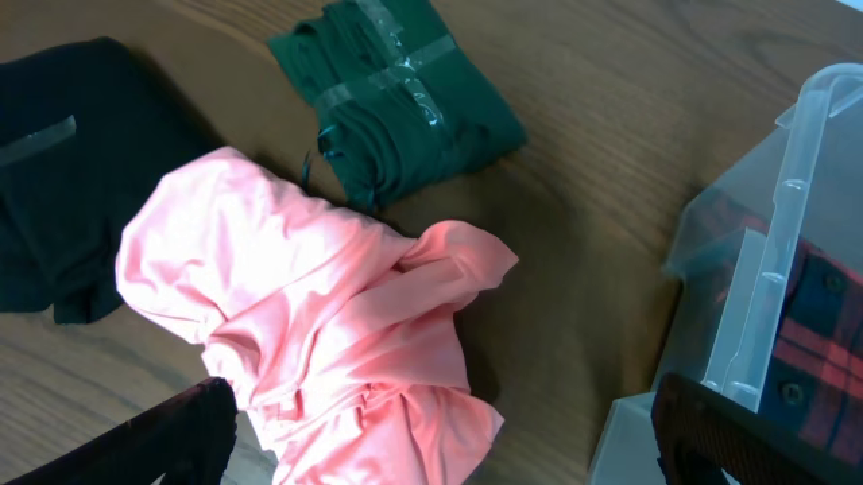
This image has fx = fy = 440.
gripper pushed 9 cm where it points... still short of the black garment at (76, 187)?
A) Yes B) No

A

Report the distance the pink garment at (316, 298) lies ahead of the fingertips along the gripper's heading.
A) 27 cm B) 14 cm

B

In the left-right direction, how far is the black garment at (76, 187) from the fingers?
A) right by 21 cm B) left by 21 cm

B

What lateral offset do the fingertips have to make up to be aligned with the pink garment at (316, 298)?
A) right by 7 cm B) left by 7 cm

B

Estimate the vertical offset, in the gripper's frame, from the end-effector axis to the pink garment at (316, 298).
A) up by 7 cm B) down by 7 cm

B

